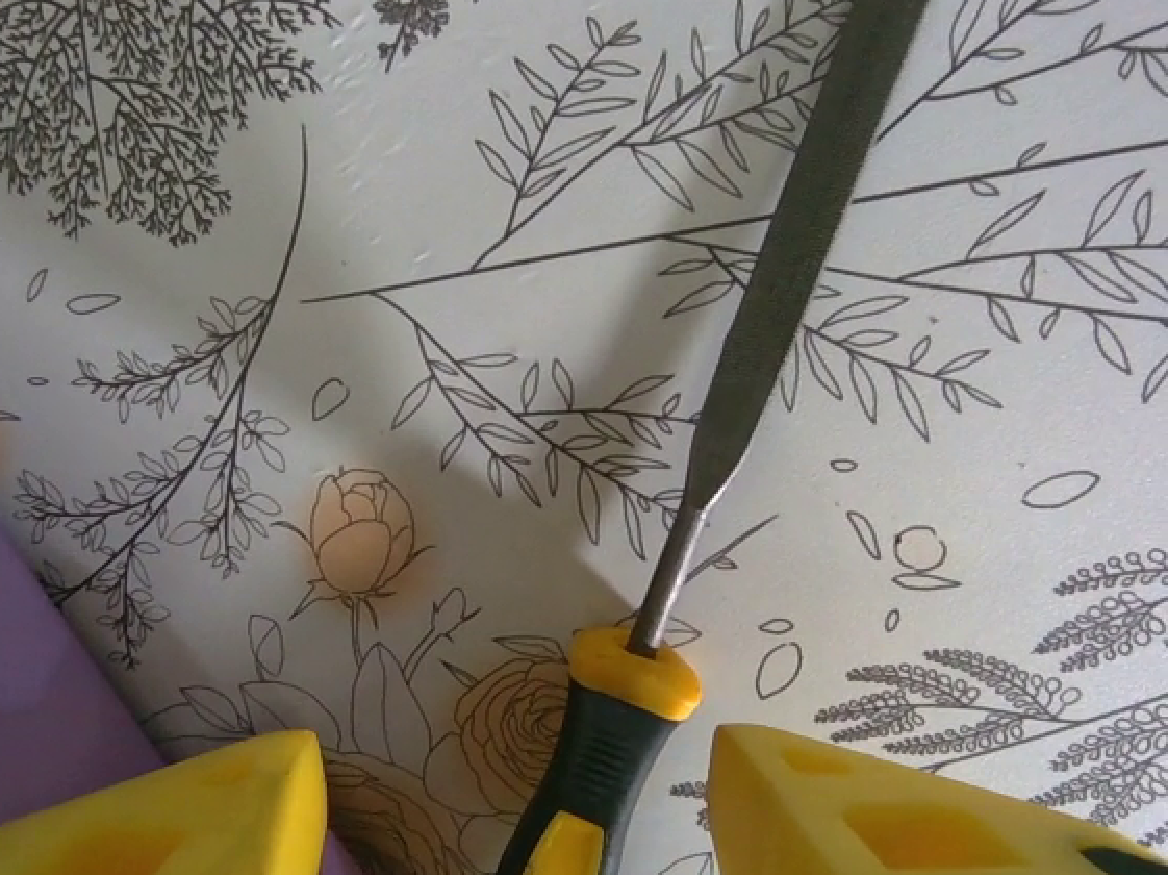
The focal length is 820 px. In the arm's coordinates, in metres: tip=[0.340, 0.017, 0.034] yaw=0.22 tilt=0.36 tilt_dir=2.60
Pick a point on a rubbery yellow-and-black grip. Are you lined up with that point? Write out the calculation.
Rubbery yellow-and-black grip: pixel (596, 773)
Going straight down, the gripper lands at: (551, 694)
Offset right in the picture ≈ 0.007 m
Offset up in the picture ≈ -0.008 m
Picture right, in the arm's axes = (cos(yaw), sin(yaw)) = (cos(0.22), sin(0.22)) = (0.976, 0.218)
Picture up, in the arm's axes = (-sin(yaw), cos(yaw)) = (-0.218, 0.976)
Move = offset right × picture right + offset up × picture up = 0.007 × (0.976, 0.218) + (-0.008) × (-0.218, 0.976) = (0.009, -0.006) m
New position = tip + move = (0.340, 0.017) + (0.009, -0.006) = (0.349, 0.011) m
Distance to move = √(0.009² + (-0.006)²) = 0.011 m
Lined up (within 0.02 m)? 0.011 < 0.02, so yes
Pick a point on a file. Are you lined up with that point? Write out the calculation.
File: pixel (783, 273)
Going straight down, the gripper lands at: (551, 694)
Offset right in the picture ≈ 0.028 m
Offset up in the picture ≈ 0.055 m
Picture right, in the arm's axes = (cos(yaw), sin(yaw)) = (cos(0.22), sin(0.22)) = (0.976, 0.218)
Picture up, in the arm's axes = (-sin(yaw), cos(yaw)) = (-0.218, 0.976)
Move = offset right × picture right + offset up × picture up = 0.028 × (0.976, 0.218) + 0.055 × (-0.218, 0.976) = (0.015, 0.060) m
New position = tip + move = (0.340, 0.017) + (0.015, 0.060) = (0.355, 0.077) m
Distance to move = √(0.015² + 0.060²) = 0.062 m
Lined up (within 0.02 m)? 0.062 ≥ 0.02, so no
